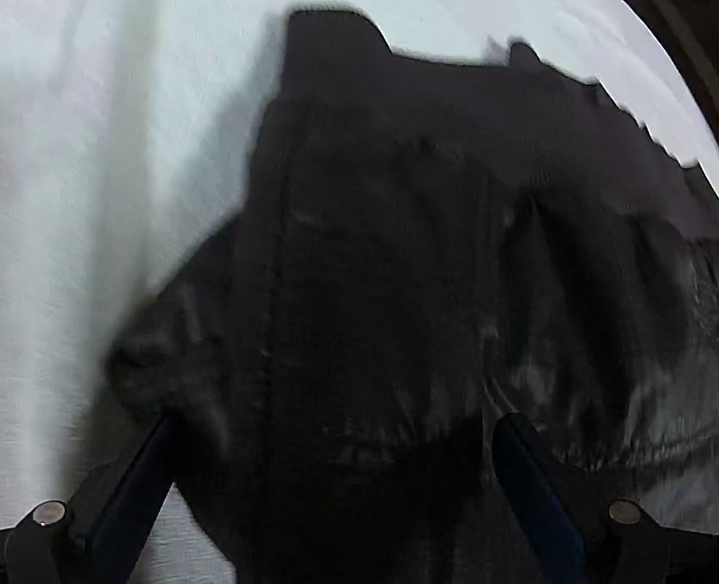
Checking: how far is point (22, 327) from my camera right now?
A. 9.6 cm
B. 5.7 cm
A.
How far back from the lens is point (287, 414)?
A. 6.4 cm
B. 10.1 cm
B.
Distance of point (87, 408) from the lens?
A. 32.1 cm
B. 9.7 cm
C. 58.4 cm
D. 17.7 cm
B.
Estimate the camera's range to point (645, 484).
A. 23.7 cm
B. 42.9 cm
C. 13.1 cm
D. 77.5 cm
C.
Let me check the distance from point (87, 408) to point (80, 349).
1.5 cm
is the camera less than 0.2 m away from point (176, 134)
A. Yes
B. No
A.
